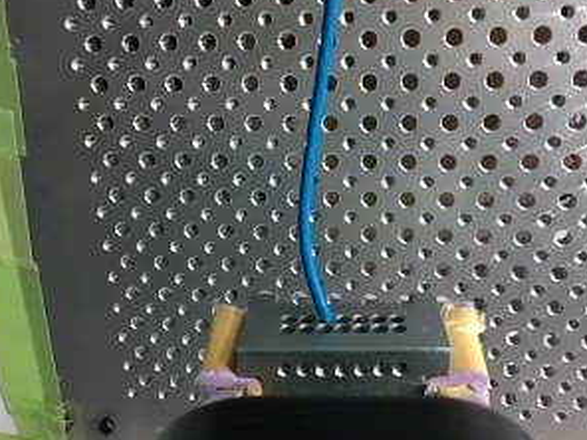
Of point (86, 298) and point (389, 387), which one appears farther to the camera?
point (86, 298)

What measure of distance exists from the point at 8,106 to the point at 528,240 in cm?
28.0

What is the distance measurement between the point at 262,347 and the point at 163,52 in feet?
0.761

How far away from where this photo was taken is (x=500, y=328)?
12.47 inches

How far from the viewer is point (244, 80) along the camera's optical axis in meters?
0.300

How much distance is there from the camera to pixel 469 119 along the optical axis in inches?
11.23

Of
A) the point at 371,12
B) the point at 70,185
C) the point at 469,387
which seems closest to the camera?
the point at 469,387

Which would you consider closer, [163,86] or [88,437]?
[163,86]

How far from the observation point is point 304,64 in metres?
0.291

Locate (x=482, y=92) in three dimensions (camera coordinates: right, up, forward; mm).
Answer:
(90, 61, 280)

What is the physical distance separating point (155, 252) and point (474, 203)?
0.580 feet

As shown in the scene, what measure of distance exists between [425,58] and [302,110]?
64 millimetres

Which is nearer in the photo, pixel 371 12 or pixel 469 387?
pixel 469 387

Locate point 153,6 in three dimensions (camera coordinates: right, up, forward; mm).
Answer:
(-65, 99, 290)

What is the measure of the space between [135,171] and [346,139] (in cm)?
11.4

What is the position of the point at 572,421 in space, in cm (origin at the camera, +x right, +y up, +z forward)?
(15.8, -11.4, 32.7)

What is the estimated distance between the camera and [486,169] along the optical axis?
0.964ft

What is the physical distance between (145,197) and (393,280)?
14.2cm

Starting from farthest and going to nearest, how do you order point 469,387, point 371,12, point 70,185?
point 70,185 → point 371,12 → point 469,387

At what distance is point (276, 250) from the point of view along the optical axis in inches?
12.99

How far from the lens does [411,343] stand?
10.1 cm

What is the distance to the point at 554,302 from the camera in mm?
311

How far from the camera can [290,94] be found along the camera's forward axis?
0.969 feet
